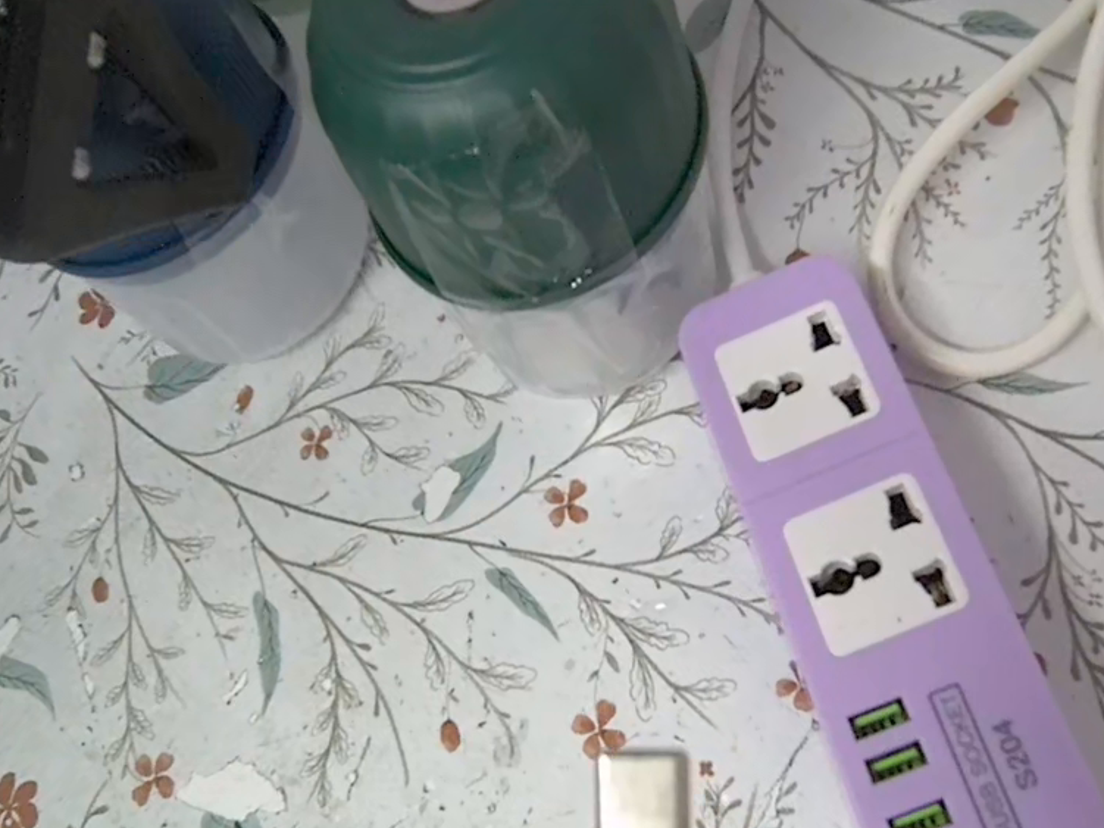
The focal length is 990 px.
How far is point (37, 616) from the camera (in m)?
0.312
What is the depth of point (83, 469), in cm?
32.7
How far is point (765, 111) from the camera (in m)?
0.317
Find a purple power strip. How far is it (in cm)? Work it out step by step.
Position in the image: (976, 806)
Opposite edges: (792, 646), (987, 560)
Size in the image = sqrt((987 - 792)^2 + (646 - 560)^2) = 213 px
Physical size ≈ 4.8 cm
Distance from the camera = focal length * physical size / size in the image = 990 * 4.8 / 213 = 22.3 cm
